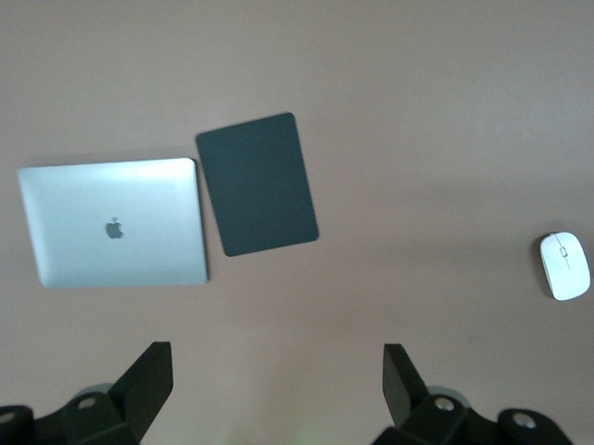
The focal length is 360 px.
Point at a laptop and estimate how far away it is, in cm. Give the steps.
Location: (112, 222)
Endpoints: (109, 163), (116, 285)
Apparent span = sqrt((116 - 109)^2 + (285 - 163)^2) = 122 px
Actual span ≈ 21.1 cm
Distance from the camera = focal length * actual span / apparent span = 360 * 21.1 / 122 = 62.3 cm
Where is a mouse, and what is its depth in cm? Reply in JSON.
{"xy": [561, 252], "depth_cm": 54.7}
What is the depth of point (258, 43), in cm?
54.0
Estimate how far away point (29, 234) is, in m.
0.627
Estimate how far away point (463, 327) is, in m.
0.608
